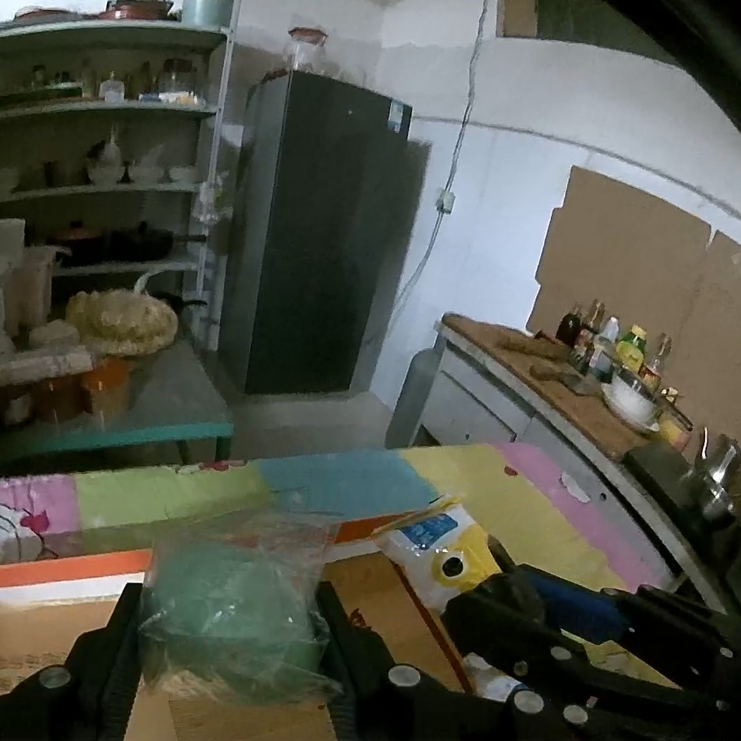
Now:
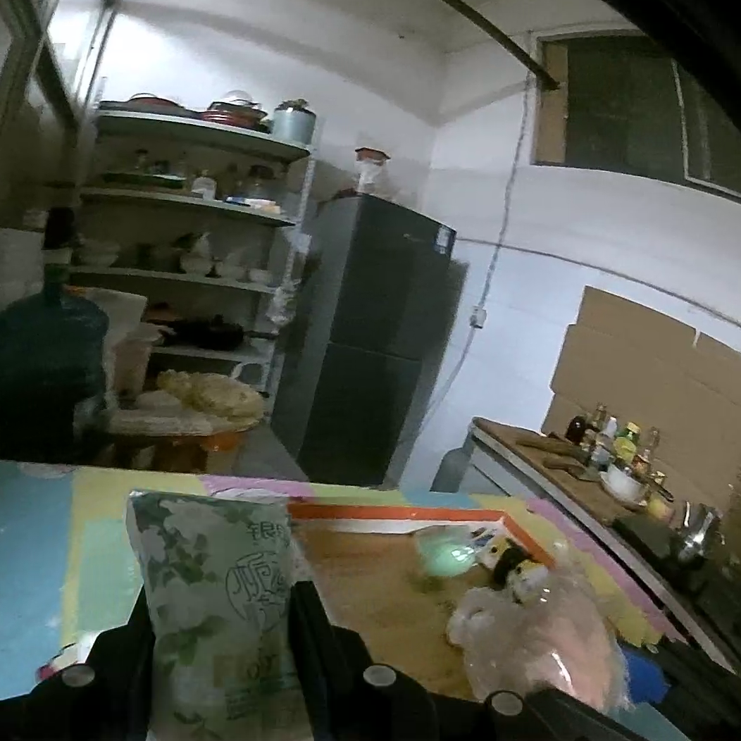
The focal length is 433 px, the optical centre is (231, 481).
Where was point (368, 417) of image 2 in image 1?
[324, 318]
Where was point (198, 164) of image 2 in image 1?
[104, 68]
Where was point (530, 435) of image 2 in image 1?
[513, 335]
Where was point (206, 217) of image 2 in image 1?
[115, 120]
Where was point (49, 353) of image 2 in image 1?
out of view
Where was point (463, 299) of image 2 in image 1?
[426, 182]
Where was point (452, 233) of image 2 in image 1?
[407, 110]
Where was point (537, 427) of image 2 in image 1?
[521, 324]
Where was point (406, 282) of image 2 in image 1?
[356, 165]
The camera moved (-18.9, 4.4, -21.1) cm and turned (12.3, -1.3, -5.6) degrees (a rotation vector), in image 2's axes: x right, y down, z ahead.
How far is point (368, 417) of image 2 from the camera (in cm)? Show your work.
Same point in image 1: (324, 318)
Lens distortion: too large to triangulate
Depth by eye: about 214.2 cm
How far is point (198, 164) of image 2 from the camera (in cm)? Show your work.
Same point in image 1: (104, 68)
Lens distortion: too large to triangulate
Depth by eye: about 172.4 cm
